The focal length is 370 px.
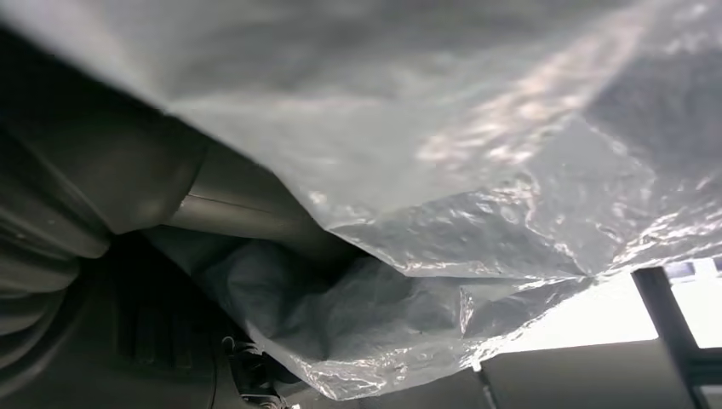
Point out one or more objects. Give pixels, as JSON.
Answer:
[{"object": "crinkled grey parcel", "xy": [444, 170]}]

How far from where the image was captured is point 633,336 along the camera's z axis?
1954 mm

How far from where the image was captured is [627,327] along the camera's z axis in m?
1.976

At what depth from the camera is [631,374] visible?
1.930 metres

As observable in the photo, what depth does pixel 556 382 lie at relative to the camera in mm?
2110

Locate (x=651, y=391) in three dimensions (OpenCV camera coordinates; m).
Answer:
(1.500, 0.944, 1.873)

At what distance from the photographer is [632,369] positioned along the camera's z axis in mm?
1931

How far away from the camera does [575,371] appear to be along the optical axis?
6.794ft

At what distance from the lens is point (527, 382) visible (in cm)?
218.9

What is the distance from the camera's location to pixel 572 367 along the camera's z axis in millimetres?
2081

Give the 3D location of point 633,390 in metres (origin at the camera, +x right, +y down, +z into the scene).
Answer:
(1.439, 0.960, 1.913)
